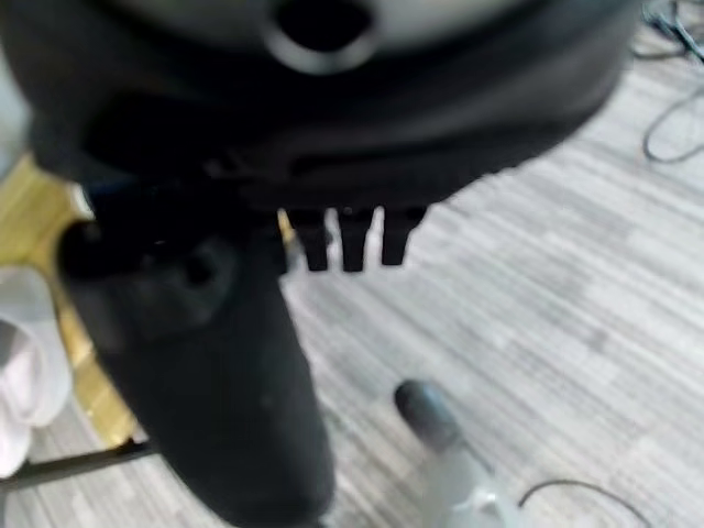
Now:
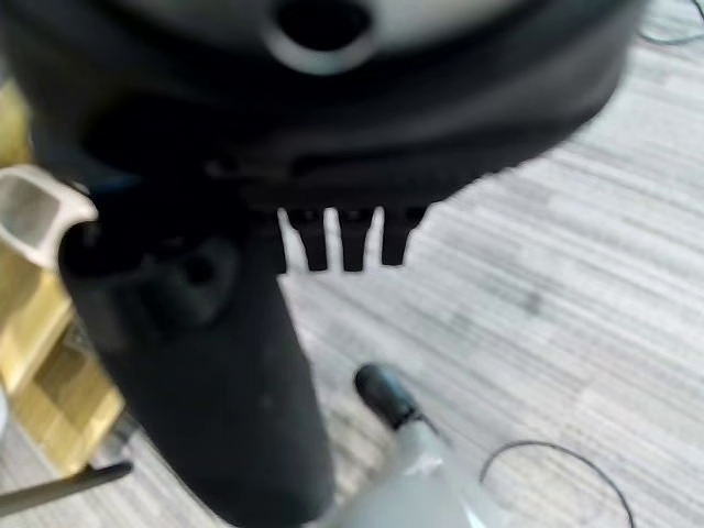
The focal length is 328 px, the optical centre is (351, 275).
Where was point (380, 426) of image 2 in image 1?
[416, 443]
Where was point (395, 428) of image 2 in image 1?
[438, 452]
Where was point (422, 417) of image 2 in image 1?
[465, 443]
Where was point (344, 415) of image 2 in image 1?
[381, 426]
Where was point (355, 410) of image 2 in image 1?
[392, 423]
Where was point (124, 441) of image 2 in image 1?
hidden
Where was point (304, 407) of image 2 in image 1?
on the gripper
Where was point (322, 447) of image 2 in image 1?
on the gripper
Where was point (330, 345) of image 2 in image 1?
[374, 354]
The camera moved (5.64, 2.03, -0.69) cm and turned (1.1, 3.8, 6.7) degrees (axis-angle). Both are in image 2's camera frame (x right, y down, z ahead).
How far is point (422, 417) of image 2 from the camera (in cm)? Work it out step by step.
Same point in image 1: (465, 443)
Lens distortion: small
Without the rotation = (465, 443) rotated by (-1.1, -3.8, -6.7) degrees = (461, 434)
Disparity in x = 461 - 422 = 39 px
Pixels from centre = 461 - 351 = 110 px
Depth = (focal length × move right - pixels from centre × move ahead) / disparity = (328 × 5.64 - 110 × (-0.69)) / 39 = (1849.92 - (-75.9)) / 39 = 1925.82 / 39 = 49.4 cm
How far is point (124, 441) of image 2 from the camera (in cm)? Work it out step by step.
Same point in image 1: hidden, so can't triangulate
Depth by eye ≈ 62.4 cm
